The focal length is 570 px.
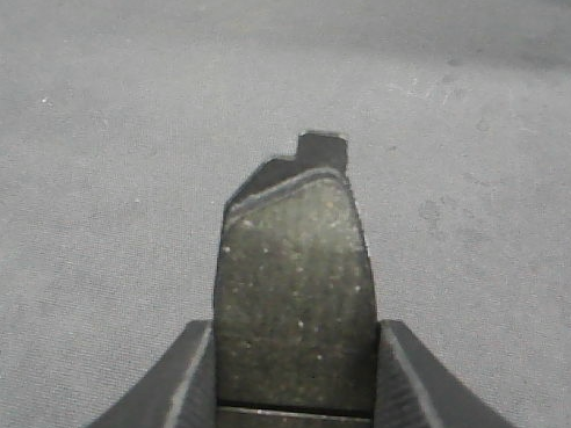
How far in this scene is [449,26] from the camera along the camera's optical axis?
25.90 inches

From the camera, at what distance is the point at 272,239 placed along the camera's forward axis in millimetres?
118

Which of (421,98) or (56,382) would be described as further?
(421,98)

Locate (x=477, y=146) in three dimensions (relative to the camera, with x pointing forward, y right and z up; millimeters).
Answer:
(547, 184, 65)

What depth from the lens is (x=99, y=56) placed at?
640 millimetres

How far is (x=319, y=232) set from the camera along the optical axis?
117 mm

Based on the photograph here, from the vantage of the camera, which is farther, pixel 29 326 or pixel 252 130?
pixel 252 130

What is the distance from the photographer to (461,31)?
0.652 m

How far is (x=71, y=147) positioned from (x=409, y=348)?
1.689 feet

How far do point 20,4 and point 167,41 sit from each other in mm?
198

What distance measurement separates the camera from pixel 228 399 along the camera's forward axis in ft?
0.393

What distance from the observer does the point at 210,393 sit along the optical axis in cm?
11.2

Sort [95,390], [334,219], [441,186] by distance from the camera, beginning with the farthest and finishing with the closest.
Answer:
[441,186] → [95,390] → [334,219]

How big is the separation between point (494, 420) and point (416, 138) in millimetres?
495

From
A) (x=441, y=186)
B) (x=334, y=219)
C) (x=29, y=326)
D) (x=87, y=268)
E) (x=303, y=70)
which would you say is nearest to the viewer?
(x=334, y=219)

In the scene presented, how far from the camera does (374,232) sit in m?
0.491

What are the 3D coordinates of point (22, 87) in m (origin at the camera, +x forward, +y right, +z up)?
(0.612, -0.277, 0.133)

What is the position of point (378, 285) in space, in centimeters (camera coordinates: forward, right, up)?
(46.1, 7.6, -5.8)

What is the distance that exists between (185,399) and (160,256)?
40.3 cm

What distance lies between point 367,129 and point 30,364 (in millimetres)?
361

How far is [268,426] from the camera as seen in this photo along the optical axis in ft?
0.399

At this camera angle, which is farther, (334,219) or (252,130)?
(252,130)
